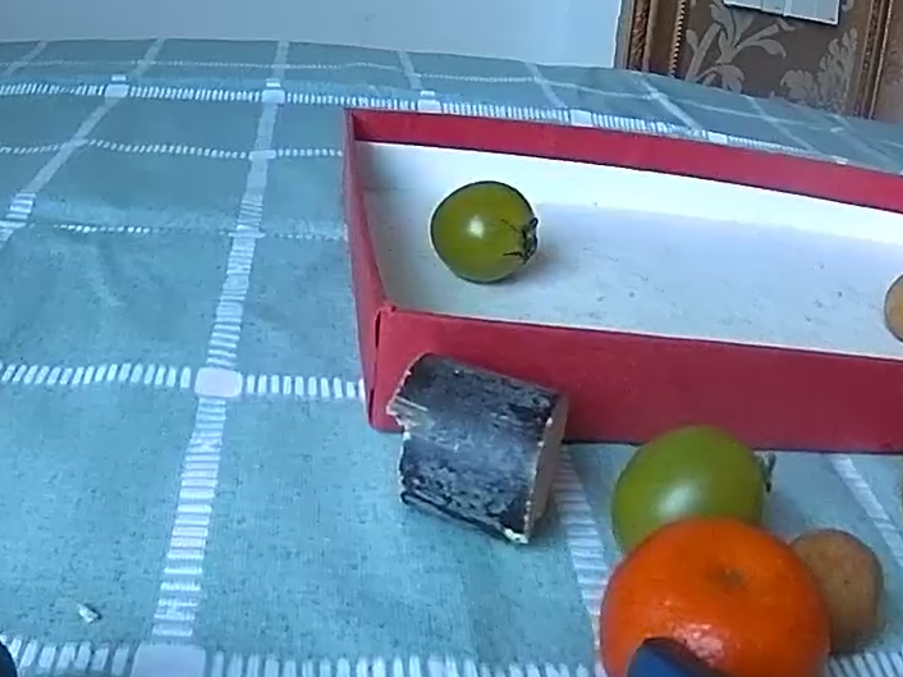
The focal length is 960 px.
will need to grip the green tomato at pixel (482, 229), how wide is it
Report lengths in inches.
1.4 in or so.
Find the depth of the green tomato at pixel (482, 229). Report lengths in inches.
Approximately 11.9 in.
